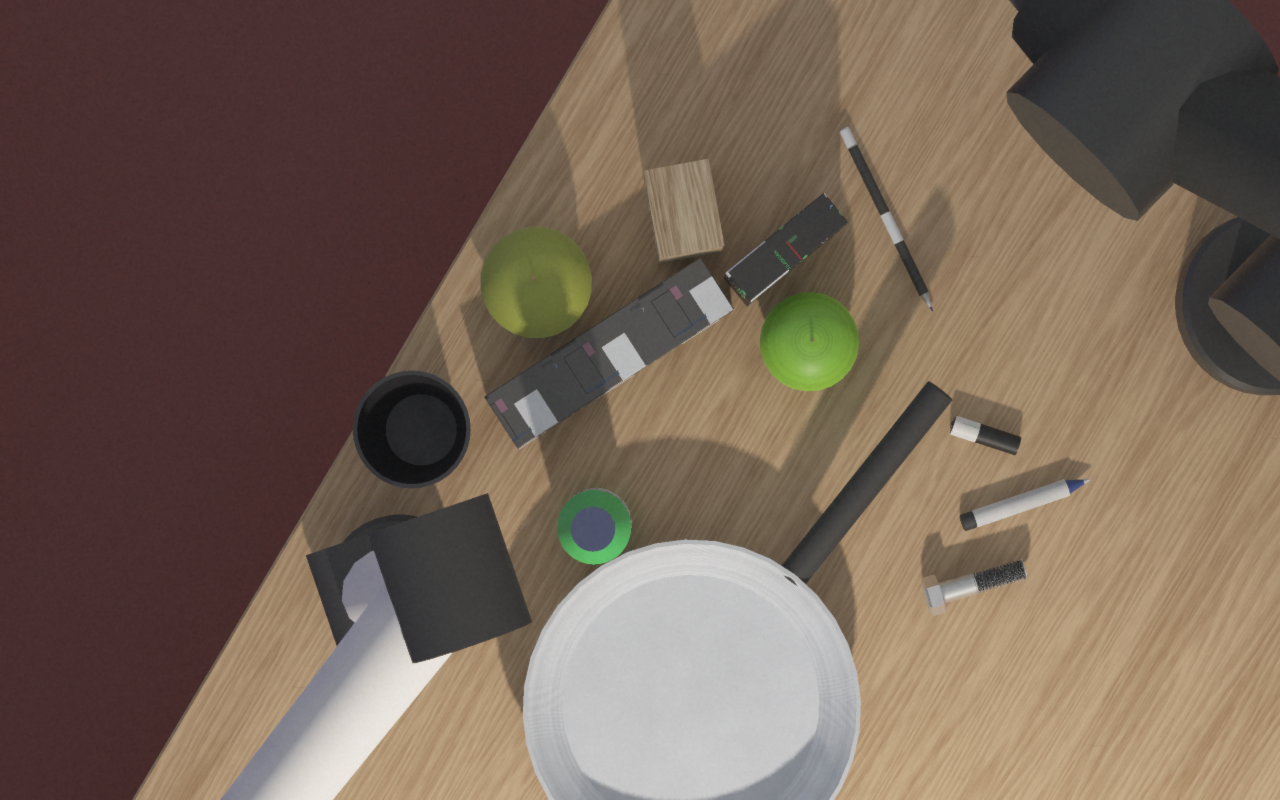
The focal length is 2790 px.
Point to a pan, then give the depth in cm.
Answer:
(707, 664), 201.9 cm

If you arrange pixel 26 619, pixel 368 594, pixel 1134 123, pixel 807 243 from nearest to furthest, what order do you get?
pixel 1134 123
pixel 368 594
pixel 807 243
pixel 26 619

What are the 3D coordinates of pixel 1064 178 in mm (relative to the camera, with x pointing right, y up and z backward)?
(309, 161, -2028)

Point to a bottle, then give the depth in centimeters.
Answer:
(594,526), 187.4 centimeters

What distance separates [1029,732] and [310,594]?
1.743ft

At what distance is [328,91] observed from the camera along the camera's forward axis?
2.641 meters

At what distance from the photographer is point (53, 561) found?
2635 millimetres

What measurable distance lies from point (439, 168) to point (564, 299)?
2.327 feet

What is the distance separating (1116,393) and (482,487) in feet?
1.528

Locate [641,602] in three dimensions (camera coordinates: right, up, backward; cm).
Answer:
(0.1, -14.7, -202.0)

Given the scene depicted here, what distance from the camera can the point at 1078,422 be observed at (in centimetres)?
202.6

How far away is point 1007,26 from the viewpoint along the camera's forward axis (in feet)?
6.659

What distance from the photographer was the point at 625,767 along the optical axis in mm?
2018

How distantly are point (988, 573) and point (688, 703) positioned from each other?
0.236 meters

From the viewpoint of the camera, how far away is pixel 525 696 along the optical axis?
197.8 centimetres

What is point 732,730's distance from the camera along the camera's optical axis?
2018 millimetres

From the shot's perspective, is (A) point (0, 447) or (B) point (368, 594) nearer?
(B) point (368, 594)

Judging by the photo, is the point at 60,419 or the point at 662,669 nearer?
the point at 662,669

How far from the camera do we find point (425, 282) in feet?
8.656
